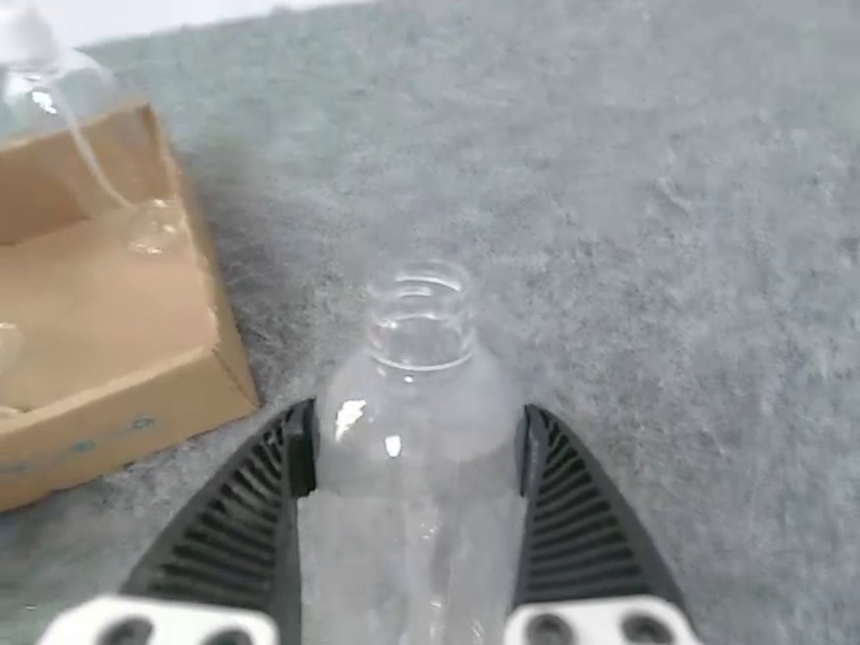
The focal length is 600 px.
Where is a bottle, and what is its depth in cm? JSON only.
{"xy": [410, 409], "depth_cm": 12.9}
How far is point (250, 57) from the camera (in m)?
0.410
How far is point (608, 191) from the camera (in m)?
0.320
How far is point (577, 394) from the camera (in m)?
0.261
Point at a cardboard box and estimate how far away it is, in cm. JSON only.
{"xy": [85, 312], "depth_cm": 30.6}
